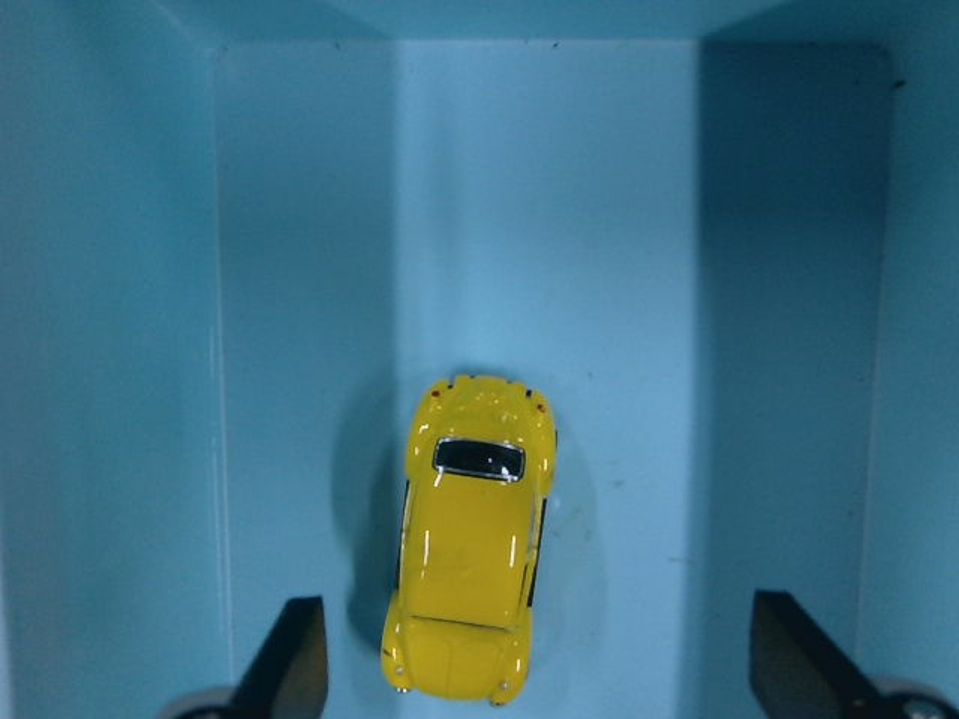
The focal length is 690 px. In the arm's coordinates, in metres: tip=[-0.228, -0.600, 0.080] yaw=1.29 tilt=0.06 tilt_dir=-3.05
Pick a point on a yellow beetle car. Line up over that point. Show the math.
Yellow beetle car: pixel (481, 450)
Where the gripper would land: (528, 557)
Error right in the picture ~ -0.013 m
Error up in the picture ~ 0.032 m
Picture right, in the arm's axes = (cos(yaw), sin(yaw)) = (cos(1.29), sin(1.29)) = (0.277, 0.961)
Picture up, in the arm's axes = (-sin(yaw), cos(yaw)) = (-0.961, 0.277)
Move = error right * picture right + error up * picture up = -0.013 * (0.277, 0.961) + 0.032 * (-0.961, 0.277) = (-0.034, -0.004) m
Goal = tip + move = (-0.228, -0.600) + (-0.034, -0.004) = (-0.262, -0.604) m
Length of the move = sqrt((-0.034)**2 + (-0.004)**2) = 0.034 m
Already lined up (within 0.02 m)? 0.034 >= 0.02, so no
